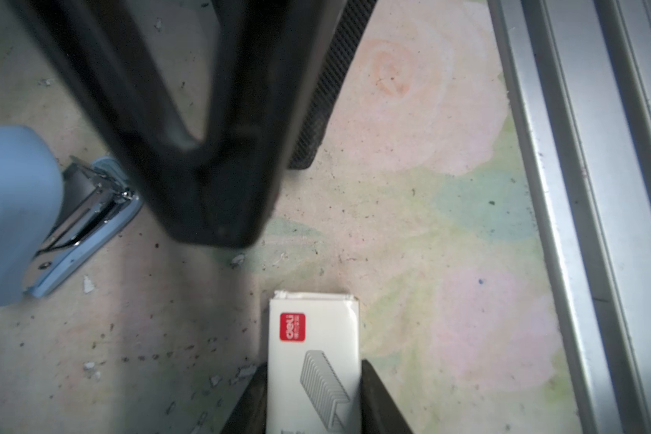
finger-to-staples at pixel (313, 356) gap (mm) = 15
